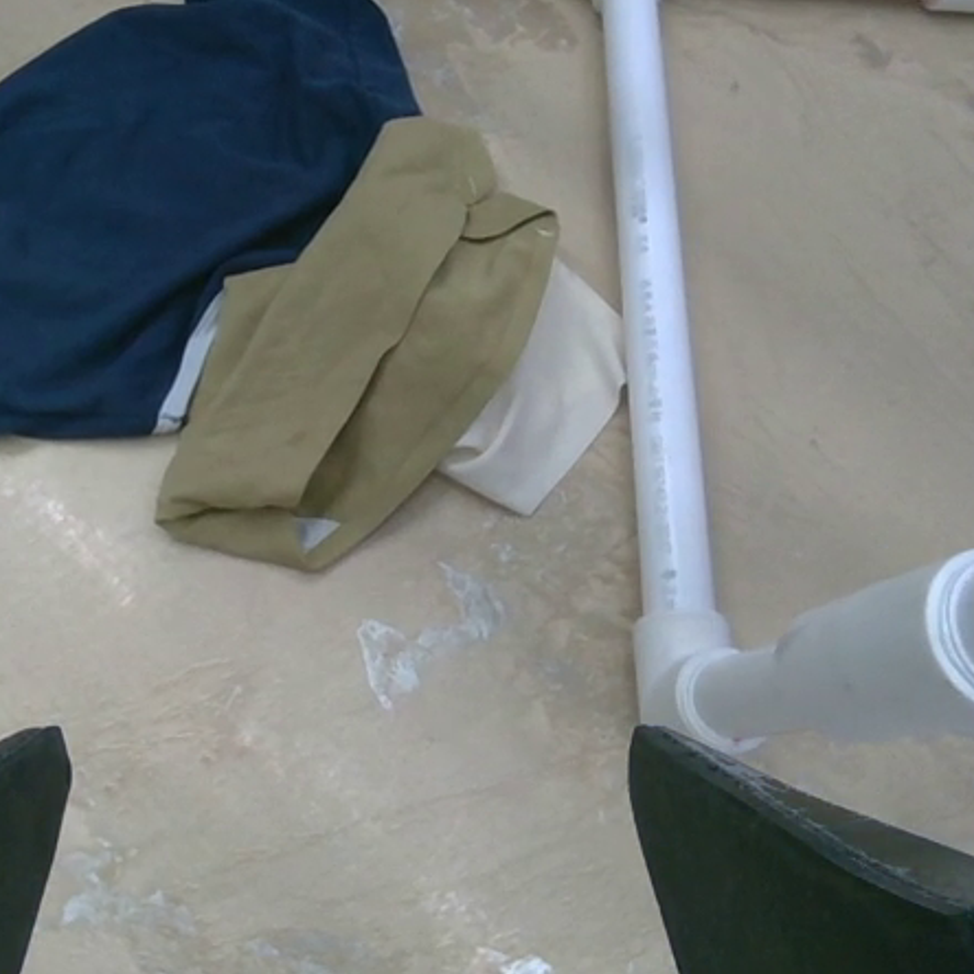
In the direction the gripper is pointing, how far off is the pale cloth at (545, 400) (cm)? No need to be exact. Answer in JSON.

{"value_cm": 23}

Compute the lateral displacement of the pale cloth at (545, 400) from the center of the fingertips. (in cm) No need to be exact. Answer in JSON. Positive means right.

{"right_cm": 8}

